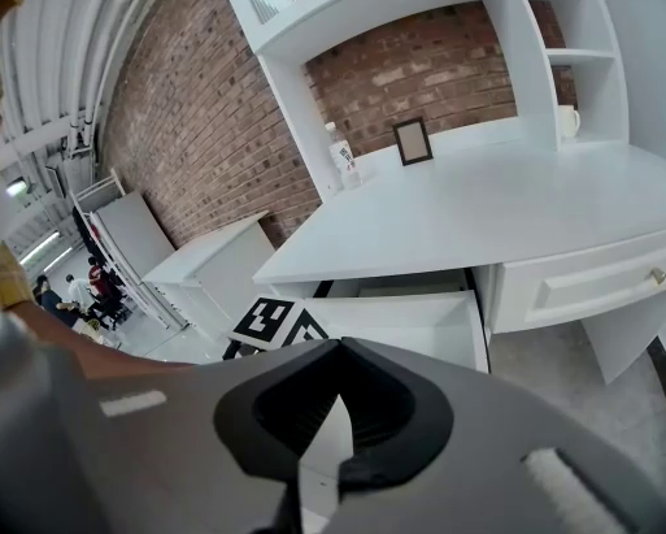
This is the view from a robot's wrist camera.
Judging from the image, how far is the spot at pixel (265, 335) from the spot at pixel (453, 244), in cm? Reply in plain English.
Roughly 24.0 cm in a straight line.
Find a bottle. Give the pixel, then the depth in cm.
(340, 159), 54.9 cm
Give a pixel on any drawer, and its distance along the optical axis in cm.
(409, 320), 36.5 cm
